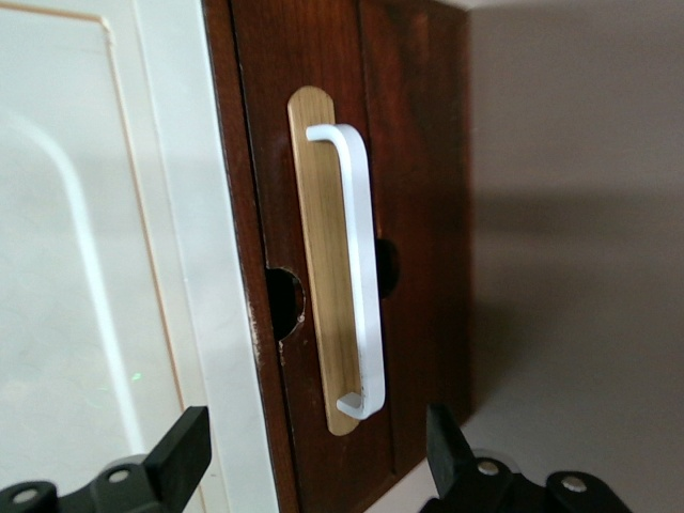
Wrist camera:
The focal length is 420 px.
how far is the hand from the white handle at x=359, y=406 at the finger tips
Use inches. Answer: The fingertips are 3.9 inches from the white handle at x=359, y=406.
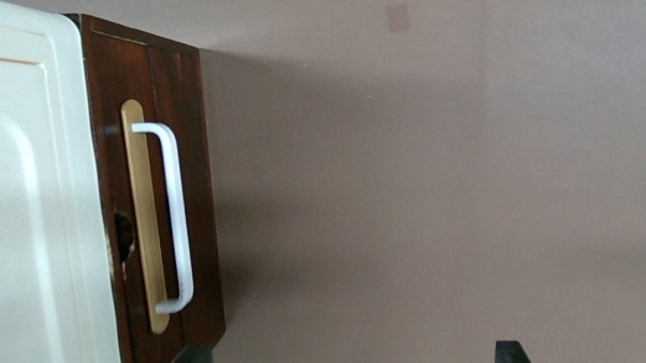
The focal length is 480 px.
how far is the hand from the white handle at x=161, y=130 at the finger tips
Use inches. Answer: The fingertips are 12.4 inches from the white handle at x=161, y=130.
